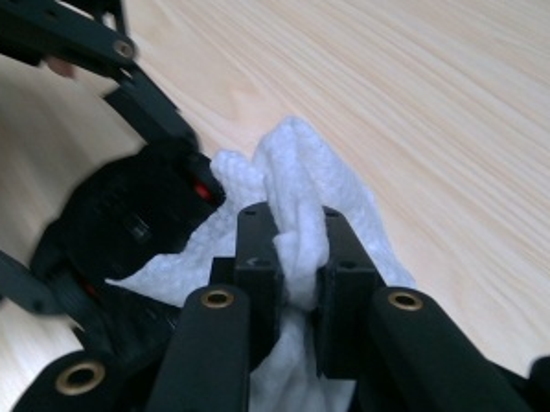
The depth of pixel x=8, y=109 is 18 centimeters.
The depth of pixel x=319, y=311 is 8 centimeters.
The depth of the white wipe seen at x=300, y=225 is 9 centimeters.
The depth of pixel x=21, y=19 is 11 centimeters.
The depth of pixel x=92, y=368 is 6 centimeters.
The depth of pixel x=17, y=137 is 18 centimeters.
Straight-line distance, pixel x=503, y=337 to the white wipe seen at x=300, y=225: 11 centimeters.
